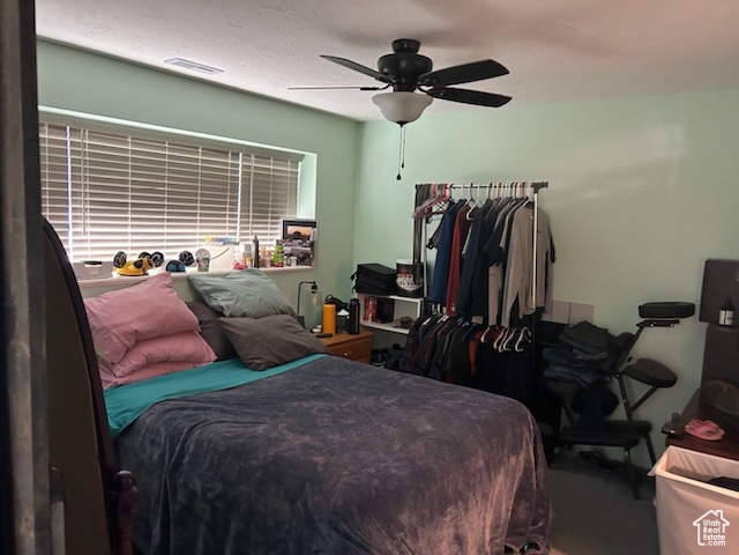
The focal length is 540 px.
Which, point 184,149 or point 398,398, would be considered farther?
point 184,149

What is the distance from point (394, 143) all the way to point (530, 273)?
1.71m

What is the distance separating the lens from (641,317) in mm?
3391

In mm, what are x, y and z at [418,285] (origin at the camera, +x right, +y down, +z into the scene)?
(387, 59, 4285)

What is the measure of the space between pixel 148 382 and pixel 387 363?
74.9 inches

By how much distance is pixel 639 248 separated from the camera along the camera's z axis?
350 cm

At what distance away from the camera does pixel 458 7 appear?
2.11 m

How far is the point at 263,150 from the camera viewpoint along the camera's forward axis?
4277 millimetres

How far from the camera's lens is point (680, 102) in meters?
3.31

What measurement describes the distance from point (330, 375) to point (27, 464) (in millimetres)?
2662

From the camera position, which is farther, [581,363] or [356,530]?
[581,363]

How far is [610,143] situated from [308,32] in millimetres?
2169

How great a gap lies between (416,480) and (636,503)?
6.22 ft

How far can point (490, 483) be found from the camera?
222 cm

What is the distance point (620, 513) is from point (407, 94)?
2503 mm

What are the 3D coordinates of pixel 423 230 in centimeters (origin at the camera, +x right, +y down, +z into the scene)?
(43, -37, 434)

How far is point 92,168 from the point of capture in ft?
10.8

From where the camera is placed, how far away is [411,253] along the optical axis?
4.55m

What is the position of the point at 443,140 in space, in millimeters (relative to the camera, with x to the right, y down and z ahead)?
(587, -1078, 4277)

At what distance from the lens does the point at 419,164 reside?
4.43 m

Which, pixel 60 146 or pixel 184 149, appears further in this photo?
pixel 184 149

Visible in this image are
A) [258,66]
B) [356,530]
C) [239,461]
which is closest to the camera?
[356,530]

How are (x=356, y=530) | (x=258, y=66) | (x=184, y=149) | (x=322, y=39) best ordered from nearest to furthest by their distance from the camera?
(x=356, y=530), (x=322, y=39), (x=258, y=66), (x=184, y=149)
